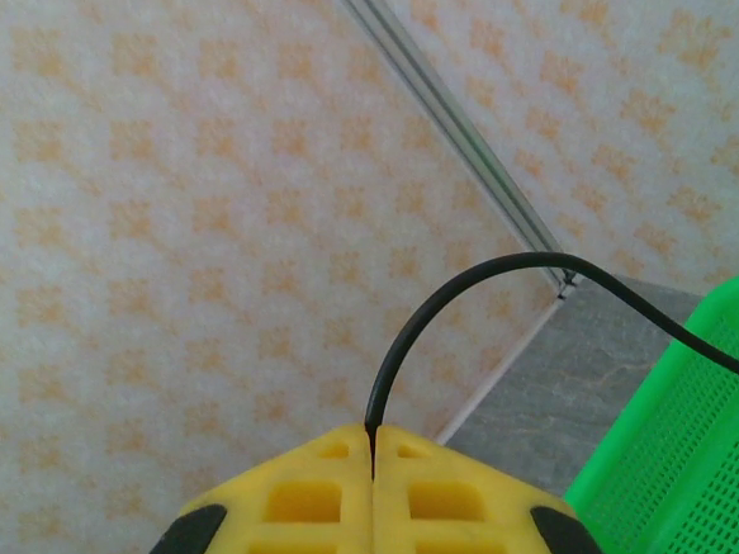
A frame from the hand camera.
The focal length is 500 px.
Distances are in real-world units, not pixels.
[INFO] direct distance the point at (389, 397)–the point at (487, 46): 0.52 meters
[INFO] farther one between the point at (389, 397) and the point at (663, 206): The point at (389, 397)
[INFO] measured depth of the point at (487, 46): 0.55 meters
